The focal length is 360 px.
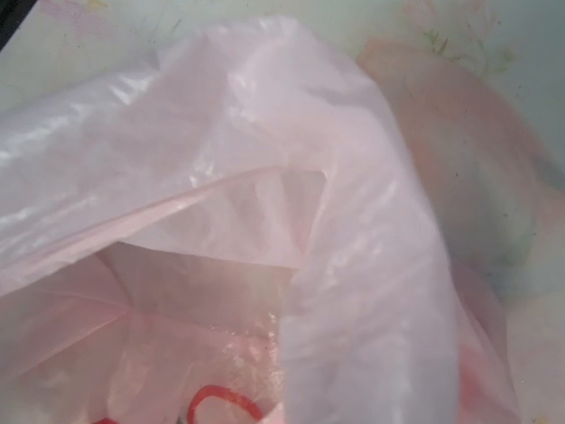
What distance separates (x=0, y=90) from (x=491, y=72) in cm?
35.4

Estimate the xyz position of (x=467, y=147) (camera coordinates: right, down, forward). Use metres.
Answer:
(0.117, -0.037, 0.204)

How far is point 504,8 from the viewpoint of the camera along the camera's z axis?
202mm

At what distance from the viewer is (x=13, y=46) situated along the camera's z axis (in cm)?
31.7

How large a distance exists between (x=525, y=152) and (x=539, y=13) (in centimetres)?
8.8

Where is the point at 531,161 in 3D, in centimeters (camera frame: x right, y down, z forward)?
(15.3, -2.8, 19.0)

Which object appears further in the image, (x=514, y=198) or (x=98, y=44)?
(x=98, y=44)

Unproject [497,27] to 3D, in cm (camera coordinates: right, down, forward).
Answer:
(14.0, -11.3, 20.2)

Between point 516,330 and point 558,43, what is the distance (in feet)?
0.562

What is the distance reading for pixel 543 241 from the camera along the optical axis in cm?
18.5

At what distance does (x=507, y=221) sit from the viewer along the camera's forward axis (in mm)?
193

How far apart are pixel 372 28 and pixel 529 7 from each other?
10.4cm

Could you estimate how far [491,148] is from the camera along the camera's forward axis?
19.9 cm

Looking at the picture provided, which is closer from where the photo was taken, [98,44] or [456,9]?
[456,9]

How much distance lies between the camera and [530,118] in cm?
19.2

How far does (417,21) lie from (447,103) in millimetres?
58

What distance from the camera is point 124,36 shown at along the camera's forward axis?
0.949ft

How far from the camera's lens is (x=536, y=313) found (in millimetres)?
185

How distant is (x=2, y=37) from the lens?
1.033ft

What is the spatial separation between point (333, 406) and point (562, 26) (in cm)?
24.9
